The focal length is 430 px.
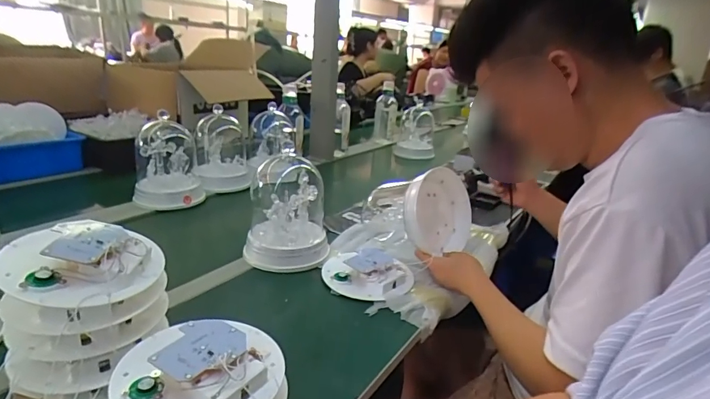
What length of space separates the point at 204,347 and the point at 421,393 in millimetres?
681

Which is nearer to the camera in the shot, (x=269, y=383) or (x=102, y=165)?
(x=269, y=383)

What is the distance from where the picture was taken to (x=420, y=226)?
27.99 inches

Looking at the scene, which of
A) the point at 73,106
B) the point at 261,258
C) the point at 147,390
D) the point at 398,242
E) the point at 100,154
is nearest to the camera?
the point at 147,390

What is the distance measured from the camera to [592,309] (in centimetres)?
42.5

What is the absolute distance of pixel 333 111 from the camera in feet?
4.468

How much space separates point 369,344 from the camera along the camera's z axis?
0.575 m

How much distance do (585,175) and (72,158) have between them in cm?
112.2

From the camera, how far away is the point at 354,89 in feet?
6.927

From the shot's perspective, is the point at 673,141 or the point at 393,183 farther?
the point at 393,183

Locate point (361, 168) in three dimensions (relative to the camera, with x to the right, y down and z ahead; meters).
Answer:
(0.023, -0.108, 1.507)

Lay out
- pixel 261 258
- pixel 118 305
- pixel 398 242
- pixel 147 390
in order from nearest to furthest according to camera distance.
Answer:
pixel 147 390
pixel 118 305
pixel 261 258
pixel 398 242

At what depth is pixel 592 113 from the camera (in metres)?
0.550

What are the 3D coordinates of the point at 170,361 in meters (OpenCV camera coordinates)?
(-0.162, 0.143, 0.380)

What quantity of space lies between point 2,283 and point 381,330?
1.400 ft

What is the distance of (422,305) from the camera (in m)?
0.649

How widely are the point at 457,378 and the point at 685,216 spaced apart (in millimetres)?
616

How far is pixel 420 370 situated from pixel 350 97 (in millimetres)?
1457

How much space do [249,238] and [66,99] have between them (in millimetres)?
1034

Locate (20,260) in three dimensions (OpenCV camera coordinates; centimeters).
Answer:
(-32.5, 6.0, 41.8)

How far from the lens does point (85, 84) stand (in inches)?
54.03

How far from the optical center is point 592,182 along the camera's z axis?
0.448m

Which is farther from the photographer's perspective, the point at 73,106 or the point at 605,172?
the point at 73,106
